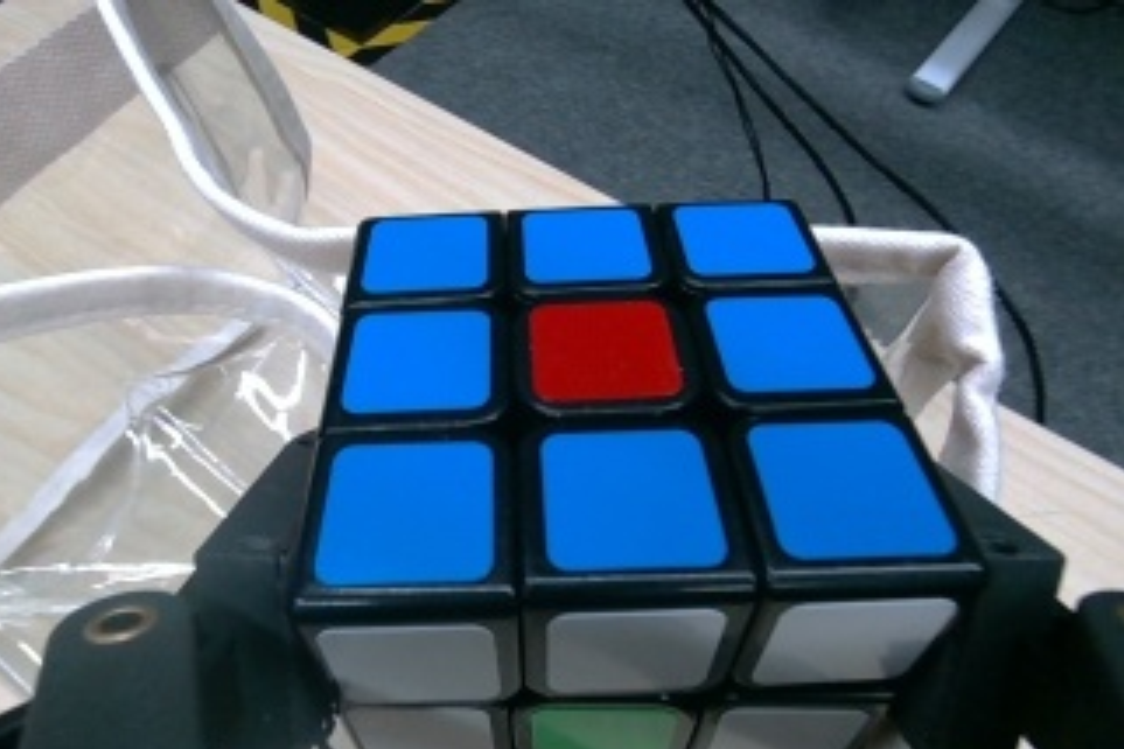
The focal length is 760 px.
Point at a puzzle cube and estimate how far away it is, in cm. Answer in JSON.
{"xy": [642, 568], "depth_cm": 6.5}
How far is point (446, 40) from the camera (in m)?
1.416
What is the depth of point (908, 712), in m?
0.076
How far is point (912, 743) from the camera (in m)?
0.076
